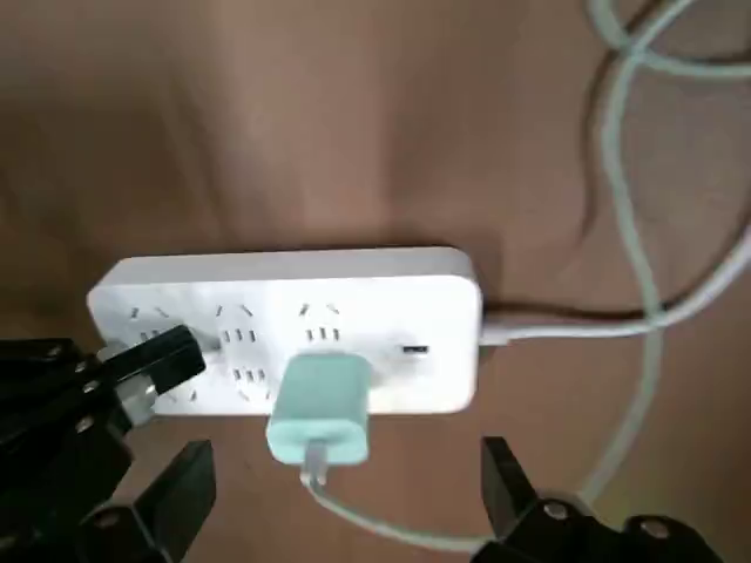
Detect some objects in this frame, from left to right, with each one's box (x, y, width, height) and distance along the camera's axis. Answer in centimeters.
- white power strip: [88, 247, 393, 168], 20.7 cm
- mint green charger: [266, 353, 105, 111], 19.9 cm
- mint green cable: [306, 480, 189, 74], 36.2 cm
- mint green cable: [579, 0, 116, 504], 29.1 cm
- mint green cable: [588, 0, 163, 80], 17.1 cm

